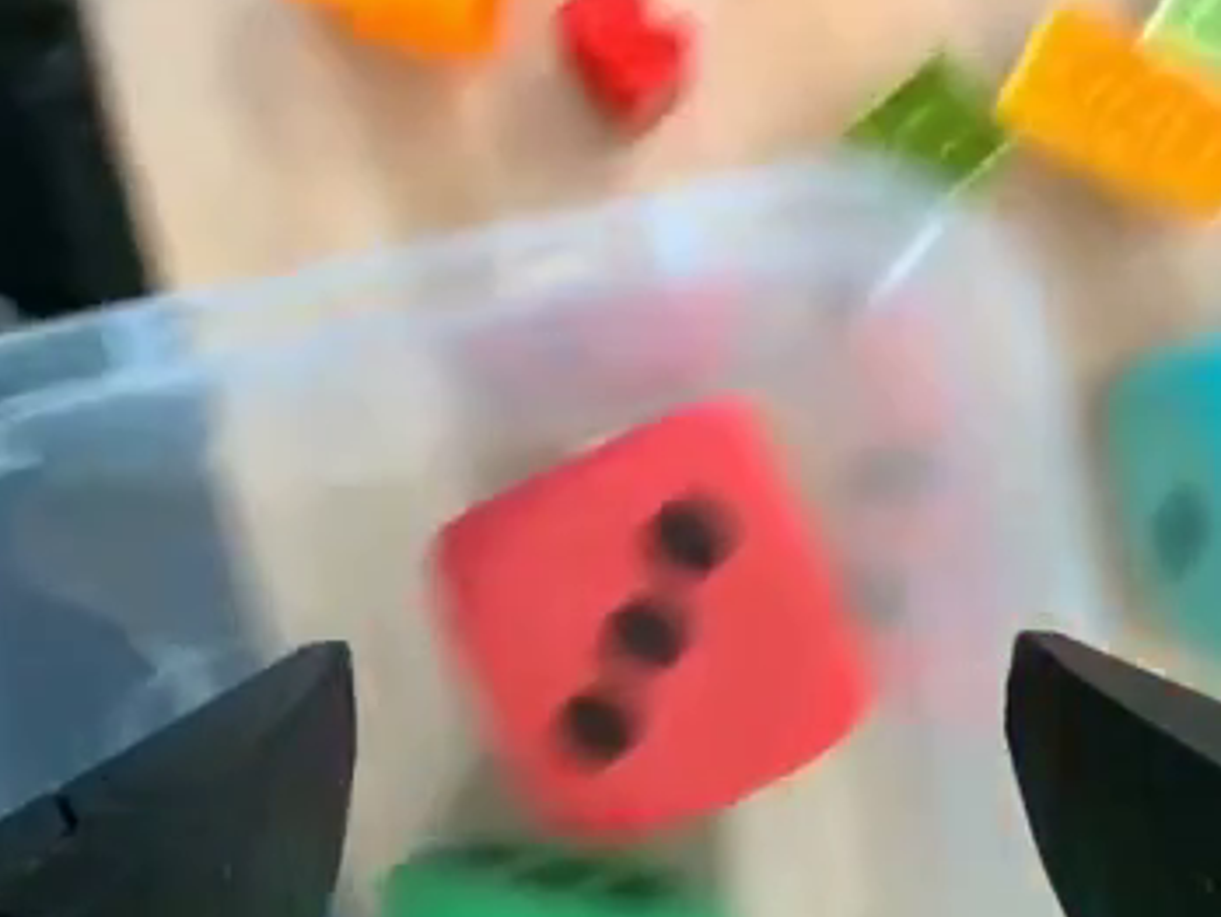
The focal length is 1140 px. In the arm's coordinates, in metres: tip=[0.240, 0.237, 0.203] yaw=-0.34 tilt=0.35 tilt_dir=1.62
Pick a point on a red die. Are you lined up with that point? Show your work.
Red die: pixel (659, 617)
Spot straight below the gripper: (736, 578)
Error right in the image ~ -0.015 m
Error up in the image ~ -0.008 m
Image right, in the arm's axes = (cos(yaw), sin(yaw)) = (cos(-0.34), sin(-0.34)) = (0.943, -0.333)
Image up, in the arm's axes = (-sin(yaw), cos(yaw)) = (0.333, 0.943)
Move = error right * image right + error up * image up = -0.015 * (0.943, -0.333) + (-0.008) * (0.333, 0.943) = (-0.017, -0.003) m
Goal = tip + move = (0.240, 0.237) + (-0.017, -0.003) = (0.223, 0.234) m
Distance to move = sqrt((-0.017)**2 + (-0.003)**2) = 0.017 m
Lined up (within 0.02 m)? 0.017 < 0.02, so yes
